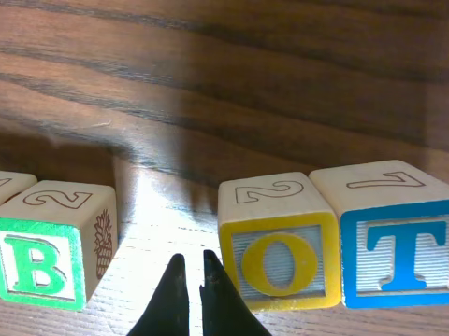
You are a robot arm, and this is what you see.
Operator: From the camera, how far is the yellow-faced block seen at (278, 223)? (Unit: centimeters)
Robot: Approximately 7.6 cm
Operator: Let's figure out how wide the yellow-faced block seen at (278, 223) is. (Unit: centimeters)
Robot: Approximately 2.9 cm
